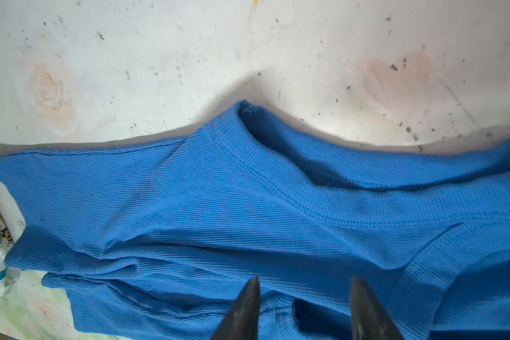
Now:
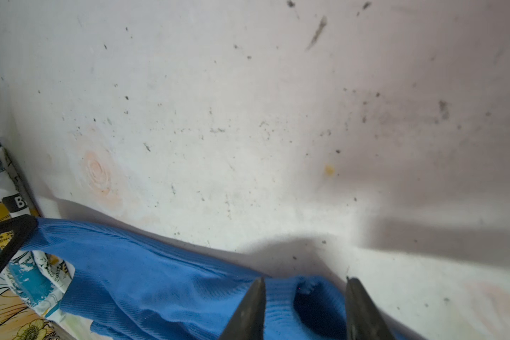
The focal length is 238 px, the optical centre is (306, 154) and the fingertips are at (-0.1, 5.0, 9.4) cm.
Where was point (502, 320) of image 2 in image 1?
[384, 88]
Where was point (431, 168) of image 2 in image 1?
out of view
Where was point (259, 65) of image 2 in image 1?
out of view
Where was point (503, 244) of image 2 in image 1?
[373, 19]
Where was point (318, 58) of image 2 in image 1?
out of view
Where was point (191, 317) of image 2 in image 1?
[152, 221]
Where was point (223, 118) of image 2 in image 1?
out of view
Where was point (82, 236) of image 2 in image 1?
[32, 167]
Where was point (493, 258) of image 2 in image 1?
[369, 34]
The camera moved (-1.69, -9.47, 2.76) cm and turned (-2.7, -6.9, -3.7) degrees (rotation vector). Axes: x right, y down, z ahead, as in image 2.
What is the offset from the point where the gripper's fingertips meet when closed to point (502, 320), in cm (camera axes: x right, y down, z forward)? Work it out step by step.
Same point in image 1: (384, 88)
Lens distortion: small
Without the rotation = (384, 88) rotated by (2.7, 6.9, 3.7) degrees = (423, 79)
Shift in y = 79 − 320 = -241 px
Pixels from centre = 79 − 154 = -75 px
Depth = (focal length × move down − pixels from centre × move ahead) / shift = (238 × (-9.47) − (-75) × 2.76) / (-241) = (-2253.86 − (-207)) / (-241) = -2046.86 / (-241) = 8.5 cm
Right of the camera ≈ 7.0 cm
Down from the camera ≈ 5.5 cm
From the fingertips = (right, down, depth) − fingertips = (7.0, 5.5, 8.5) − (-0.1, 5.0, 9.4) = (7.1, 0.5, -0.9) cm
Between the fingers? no
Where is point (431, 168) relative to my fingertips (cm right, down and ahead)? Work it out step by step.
Same point in image 1: out of view, so can't triangulate
Depth ≈ 8.5 cm
Right of the camera = (x − centre x) × depth / focal length = (431 − 306) × 8.5 / 238 = 4.5 cm
Down from the camera = (y − centre y) × depth / focal length = (168 − 154) × 8.5 / 238 = 0.5 cm
From the fingertips = (right, down, depth) − fingertips = (4.5, 0.5, 8.5) − (-0.1, 5.0, 9.4) = (4.6, -4.5, -0.9) cm
Between the fingers? no
